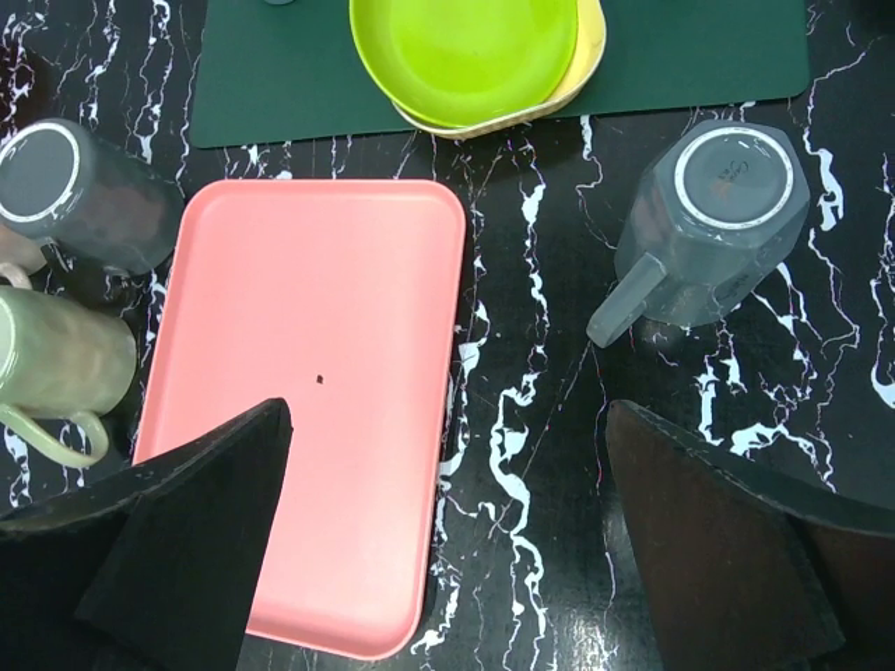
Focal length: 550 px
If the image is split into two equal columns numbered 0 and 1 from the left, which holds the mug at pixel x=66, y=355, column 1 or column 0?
Column 0.
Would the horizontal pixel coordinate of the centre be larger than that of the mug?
Yes.
